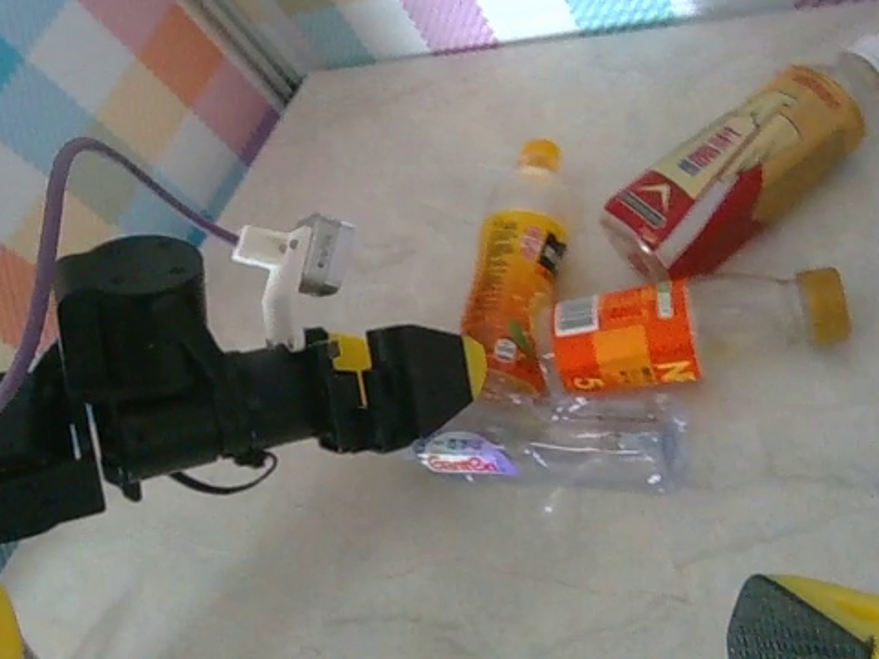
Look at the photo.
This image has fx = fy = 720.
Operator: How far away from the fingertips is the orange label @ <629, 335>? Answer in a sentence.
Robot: The orange label @ <629, 335> sits 34.4 centimetres from the gripper's fingertips.
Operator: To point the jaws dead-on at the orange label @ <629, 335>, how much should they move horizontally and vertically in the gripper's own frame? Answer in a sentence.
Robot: The in-plane displacement from the gripper axis to the orange label @ <629, 335> amounts to 14.6 centimetres to the right and 9.9 centimetres down.
